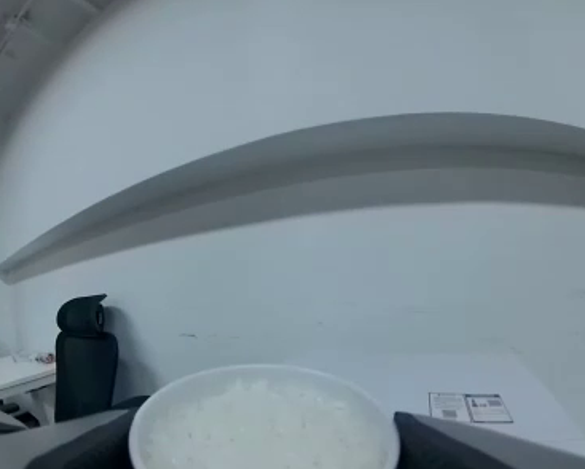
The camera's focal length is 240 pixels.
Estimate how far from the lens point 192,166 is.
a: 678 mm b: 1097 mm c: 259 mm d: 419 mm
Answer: a: 678 mm
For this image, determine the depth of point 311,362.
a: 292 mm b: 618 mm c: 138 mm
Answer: b: 618 mm
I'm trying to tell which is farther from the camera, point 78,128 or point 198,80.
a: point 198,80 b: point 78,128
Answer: b: point 78,128
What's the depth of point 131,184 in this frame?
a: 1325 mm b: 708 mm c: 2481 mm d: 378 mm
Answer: b: 708 mm
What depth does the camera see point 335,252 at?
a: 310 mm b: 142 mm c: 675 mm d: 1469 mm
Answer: c: 675 mm
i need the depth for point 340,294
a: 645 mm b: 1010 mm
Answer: a: 645 mm
